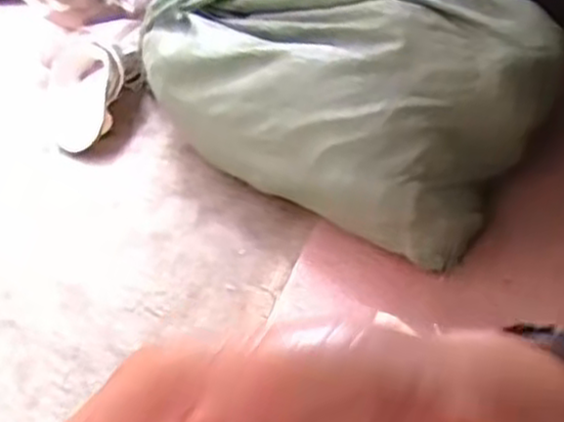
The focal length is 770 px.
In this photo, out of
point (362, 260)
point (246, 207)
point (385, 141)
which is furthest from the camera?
point (246, 207)

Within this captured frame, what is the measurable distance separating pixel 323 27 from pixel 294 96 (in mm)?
131

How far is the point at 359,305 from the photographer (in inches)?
46.41

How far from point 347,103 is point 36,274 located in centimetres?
58.6

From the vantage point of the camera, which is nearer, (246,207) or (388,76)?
(388,76)

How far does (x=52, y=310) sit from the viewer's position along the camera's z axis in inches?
49.17

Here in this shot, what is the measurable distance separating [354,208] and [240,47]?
1.092 feet

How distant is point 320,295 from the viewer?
1.179 m

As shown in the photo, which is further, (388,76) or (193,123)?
(193,123)

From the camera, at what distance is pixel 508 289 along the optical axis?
121.1 cm

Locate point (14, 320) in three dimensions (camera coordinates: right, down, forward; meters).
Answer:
(-0.419, 0.172, 1.250)

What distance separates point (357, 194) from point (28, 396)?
559mm

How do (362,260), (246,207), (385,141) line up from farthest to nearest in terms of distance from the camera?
(246,207)
(362,260)
(385,141)

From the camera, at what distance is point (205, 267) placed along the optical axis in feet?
4.293

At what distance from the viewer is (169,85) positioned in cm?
136.7

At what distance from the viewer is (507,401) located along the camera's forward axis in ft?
0.473

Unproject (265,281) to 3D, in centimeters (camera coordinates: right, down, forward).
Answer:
(-2.6, 11.7, 128.3)

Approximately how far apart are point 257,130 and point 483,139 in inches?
14.33

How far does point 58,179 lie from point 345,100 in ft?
2.121

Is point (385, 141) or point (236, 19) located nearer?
point (385, 141)

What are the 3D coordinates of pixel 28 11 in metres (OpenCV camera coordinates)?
(-0.586, -0.467, 1.821)

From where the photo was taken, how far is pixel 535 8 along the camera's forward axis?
48.58 inches

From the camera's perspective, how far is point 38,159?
1.570 m
